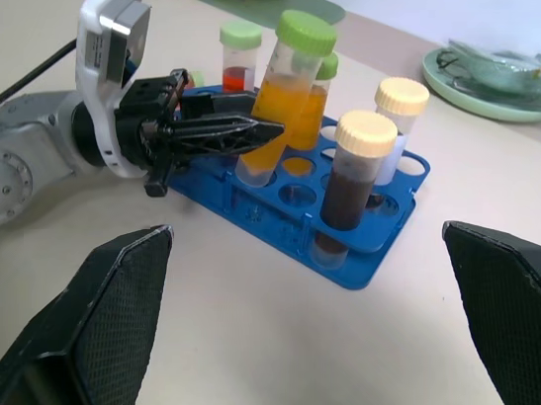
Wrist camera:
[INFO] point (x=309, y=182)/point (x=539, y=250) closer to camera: Point (x=539, y=250).
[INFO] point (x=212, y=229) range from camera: 31 cm.
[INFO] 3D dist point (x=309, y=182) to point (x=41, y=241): 20 cm.
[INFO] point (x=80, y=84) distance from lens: 23 cm.
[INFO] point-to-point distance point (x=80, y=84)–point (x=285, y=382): 21 cm.
